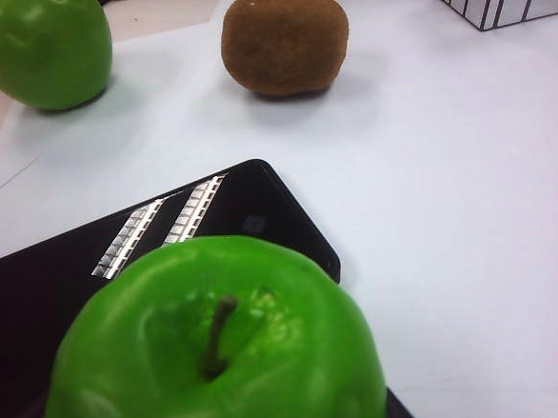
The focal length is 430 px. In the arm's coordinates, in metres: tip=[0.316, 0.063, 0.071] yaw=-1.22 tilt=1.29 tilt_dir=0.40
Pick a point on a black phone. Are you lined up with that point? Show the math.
Black phone: at (15, 305)
Spot straight below the gripper: (218, 395)
Error right in the image ≈ -0.096 m
Error up in the image ≈ 0.054 m
Image right, in the arm's axes = (cos(yaw), sin(yaw)) = (cos(-1.22), sin(-1.22)) = (0.344, -0.939)
Image up, in the arm's axes = (-sin(yaw), cos(yaw)) = (0.939, 0.344)
Move = error right × image right + error up × image up = -0.096 × (0.344, -0.939) + 0.054 × (0.939, 0.344) = (0.018, 0.109) m
Goal = tip + move = (0.316, 0.063) + (0.018, 0.109) = (0.334, 0.172) m
Length of the move = √(0.018² + 0.109²) = 0.110 m
Lined up (within 0.02 m)? 0.110 ≥ 0.02, so no
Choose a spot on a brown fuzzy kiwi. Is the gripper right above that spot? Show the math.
Brown fuzzy kiwi: at (284, 47)
Spot straight below the gripper: (218, 395)
Error right in the image ≈ 0.015 m
Error up in the image ≈ 0.182 m
Image right, in the arm's axes = (cos(yaw), sin(yaw)) = (cos(-1.22), sin(-1.22)) = (0.344, -0.939)
Image up, in the arm's axes = (-sin(yaw), cos(yaw)) = (0.939, 0.344)
Move = error right × image right + error up × image up = 0.015 × (0.344, -0.939) + 0.182 × (0.939, 0.344) = (0.176, 0.049) m
Goal = tip + move = (0.316, 0.063) + (0.176, 0.049) = (0.492, 0.112) m
Length of the move = √(0.176² + 0.049²) = 0.183 m
Lined up (within 0.02 m)? 0.183 ≥ 0.02, so no
